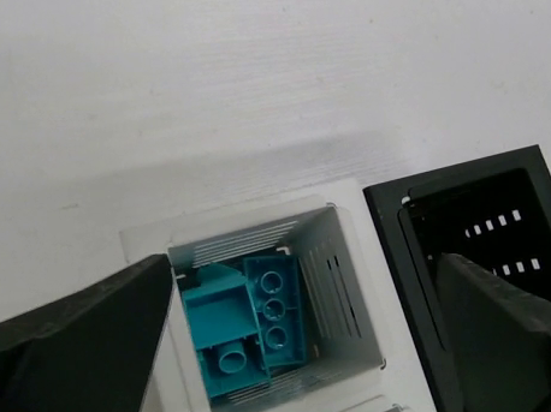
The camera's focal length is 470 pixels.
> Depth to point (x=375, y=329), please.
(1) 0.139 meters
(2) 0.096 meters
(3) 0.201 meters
(3)
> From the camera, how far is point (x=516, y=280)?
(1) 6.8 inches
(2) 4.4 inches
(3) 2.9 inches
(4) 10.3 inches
(4)
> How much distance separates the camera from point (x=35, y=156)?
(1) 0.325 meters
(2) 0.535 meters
(1)
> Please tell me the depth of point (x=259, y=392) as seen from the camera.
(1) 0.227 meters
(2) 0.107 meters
(1)
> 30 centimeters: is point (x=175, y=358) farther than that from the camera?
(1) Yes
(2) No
(2)
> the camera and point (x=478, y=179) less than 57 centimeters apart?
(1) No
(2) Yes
(2)
